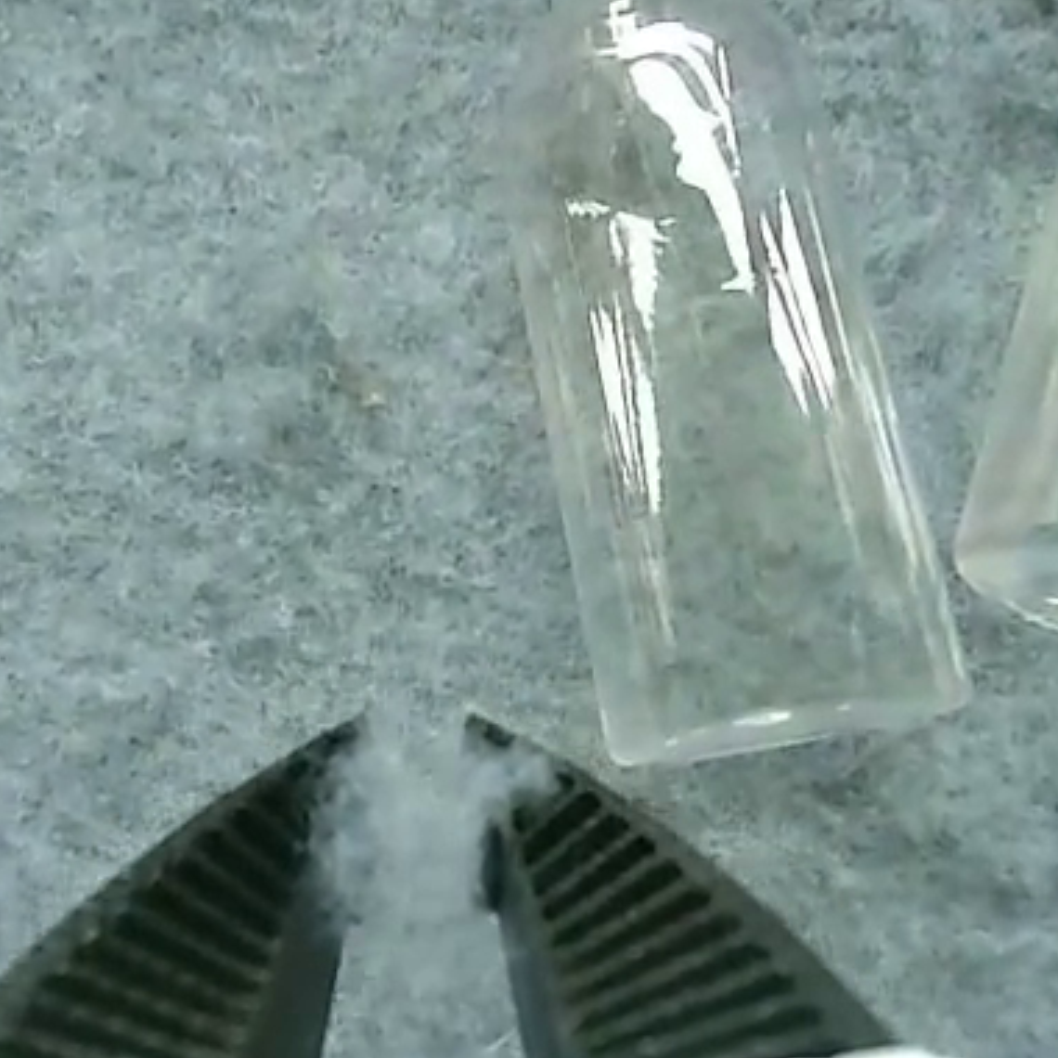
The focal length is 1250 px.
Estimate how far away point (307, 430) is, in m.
0.177
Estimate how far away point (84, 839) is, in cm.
16.6
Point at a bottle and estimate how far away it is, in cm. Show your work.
Pixel: (753, 555)
Edges: (534, 354), (861, 288)
Size in the image = √((861 - 534)² + (354 - 288)²) = 334 px
Physical size ≈ 4.8 cm
Distance from the camera = focal length · physical size / size in the image = 1250 · 4.8 / 334 = 18.0 cm
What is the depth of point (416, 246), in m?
0.183
